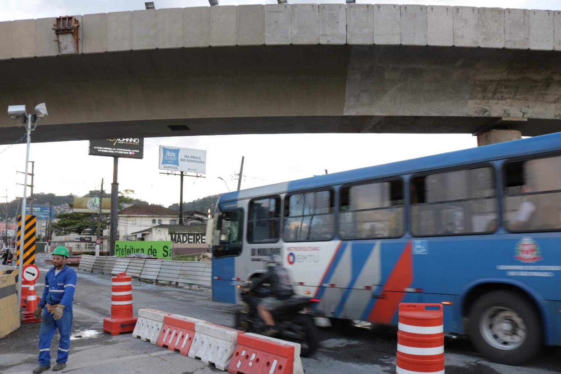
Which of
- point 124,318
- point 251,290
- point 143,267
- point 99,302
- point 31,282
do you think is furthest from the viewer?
point 143,267

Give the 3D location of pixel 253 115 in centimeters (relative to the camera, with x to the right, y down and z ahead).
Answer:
(-78, -206, 1320)

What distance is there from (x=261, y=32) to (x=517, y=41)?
21.1ft

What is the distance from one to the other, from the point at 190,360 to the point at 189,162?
58745mm

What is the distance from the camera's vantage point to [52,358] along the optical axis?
748 centimetres

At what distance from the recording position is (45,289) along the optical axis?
22.9 ft

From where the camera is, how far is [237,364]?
20.8 ft

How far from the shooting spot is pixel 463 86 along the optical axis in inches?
495

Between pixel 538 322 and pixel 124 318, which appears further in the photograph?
pixel 124 318

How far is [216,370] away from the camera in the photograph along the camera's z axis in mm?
6602

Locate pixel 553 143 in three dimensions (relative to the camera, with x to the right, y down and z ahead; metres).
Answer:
(3.89, -0.62, 6.50)

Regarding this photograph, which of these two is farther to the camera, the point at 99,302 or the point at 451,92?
the point at 99,302

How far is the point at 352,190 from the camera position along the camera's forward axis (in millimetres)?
9172

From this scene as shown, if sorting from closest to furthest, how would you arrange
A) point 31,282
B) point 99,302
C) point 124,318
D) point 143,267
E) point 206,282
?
point 124,318 < point 31,282 < point 99,302 < point 206,282 < point 143,267

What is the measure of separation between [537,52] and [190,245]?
1952 inches

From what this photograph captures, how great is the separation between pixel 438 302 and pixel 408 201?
1797 mm

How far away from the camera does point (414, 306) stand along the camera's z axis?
5047mm

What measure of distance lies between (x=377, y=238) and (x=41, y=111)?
882cm

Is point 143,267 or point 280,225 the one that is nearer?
point 280,225

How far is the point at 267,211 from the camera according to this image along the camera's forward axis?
11.2m

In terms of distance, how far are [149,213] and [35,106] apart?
222 ft

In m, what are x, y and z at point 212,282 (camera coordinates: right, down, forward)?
(-1.91, 2.71, 12.91)

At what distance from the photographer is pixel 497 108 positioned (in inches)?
499
